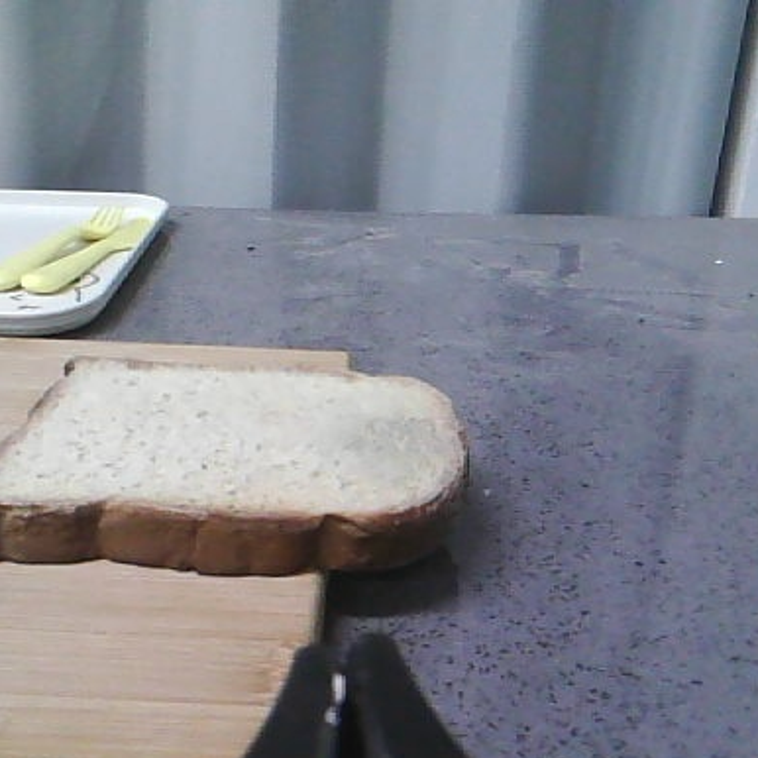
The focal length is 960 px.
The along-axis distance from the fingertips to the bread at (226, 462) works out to 16.2 centimetres.
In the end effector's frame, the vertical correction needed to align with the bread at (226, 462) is 3.1 centimetres down.
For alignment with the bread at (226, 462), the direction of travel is left.
